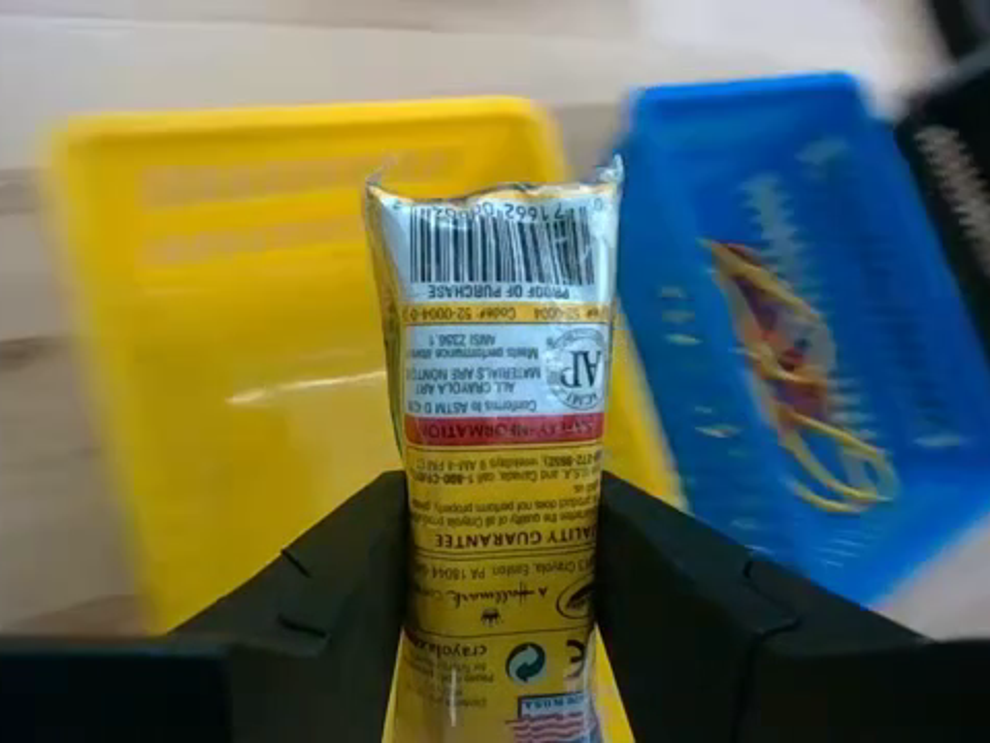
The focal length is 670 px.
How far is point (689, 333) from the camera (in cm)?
18.7
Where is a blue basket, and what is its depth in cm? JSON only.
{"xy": [764, 162], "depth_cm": 25.2}
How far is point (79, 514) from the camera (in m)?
0.154
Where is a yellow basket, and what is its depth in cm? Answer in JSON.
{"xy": [209, 199], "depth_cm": 14.4}
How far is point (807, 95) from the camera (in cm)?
22.2
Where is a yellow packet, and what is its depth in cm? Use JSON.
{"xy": [493, 259], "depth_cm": 8.6}
